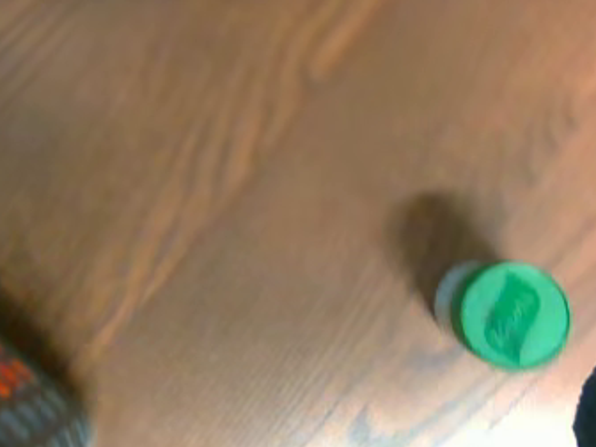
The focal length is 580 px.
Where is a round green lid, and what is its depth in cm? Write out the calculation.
Location: (509, 313)
Opposite edges: (473, 275), (553, 355)
Size in pixels = sqrt((553 - 473)**2 + (355 - 275)**2) = 113 px
Actual size ~ 6.6 cm
Depth = focal length * actual size / size in pixels = 580 * 6.6 / 113 = 33.9 cm
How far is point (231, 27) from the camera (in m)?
0.471
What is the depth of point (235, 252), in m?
0.456
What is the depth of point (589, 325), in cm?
42.3
